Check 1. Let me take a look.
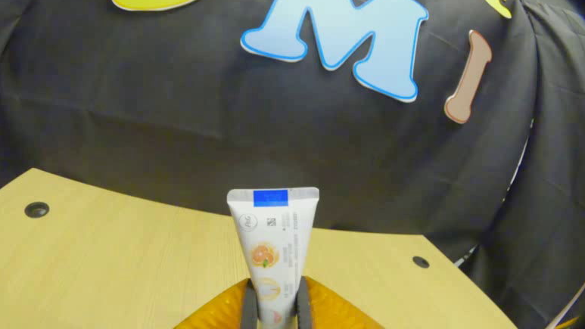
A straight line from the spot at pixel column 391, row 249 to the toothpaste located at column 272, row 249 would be 56.8 cm long.
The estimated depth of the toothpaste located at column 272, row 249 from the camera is 9.6 cm.
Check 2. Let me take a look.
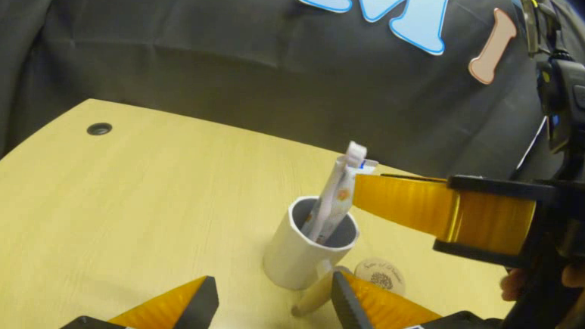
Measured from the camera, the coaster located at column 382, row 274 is 32.4 cm away.
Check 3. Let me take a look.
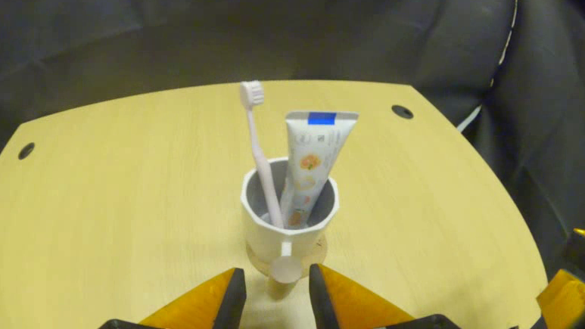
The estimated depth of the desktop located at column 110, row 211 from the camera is 25.9 cm.
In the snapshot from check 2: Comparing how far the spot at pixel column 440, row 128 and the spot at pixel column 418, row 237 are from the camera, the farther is the spot at pixel column 440, row 128.
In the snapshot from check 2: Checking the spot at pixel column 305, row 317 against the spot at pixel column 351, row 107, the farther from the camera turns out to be the spot at pixel column 351, row 107.
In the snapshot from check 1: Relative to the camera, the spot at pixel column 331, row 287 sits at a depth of 37.6 cm.
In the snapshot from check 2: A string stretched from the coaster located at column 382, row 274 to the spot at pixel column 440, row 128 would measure 51.1 cm.
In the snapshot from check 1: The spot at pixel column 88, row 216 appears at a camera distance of 32.0 cm.
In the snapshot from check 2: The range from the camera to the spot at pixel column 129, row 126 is 43.6 cm.
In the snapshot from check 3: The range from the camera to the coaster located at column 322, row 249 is 27.1 cm.
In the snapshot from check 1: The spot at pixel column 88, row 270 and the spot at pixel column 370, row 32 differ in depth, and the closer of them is the spot at pixel column 88, row 270.
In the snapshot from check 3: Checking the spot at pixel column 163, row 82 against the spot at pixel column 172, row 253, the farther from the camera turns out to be the spot at pixel column 163, row 82.
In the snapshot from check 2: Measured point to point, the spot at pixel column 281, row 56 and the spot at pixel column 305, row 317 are 53.5 cm apart.
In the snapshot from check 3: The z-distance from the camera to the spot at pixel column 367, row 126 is 44.9 cm.
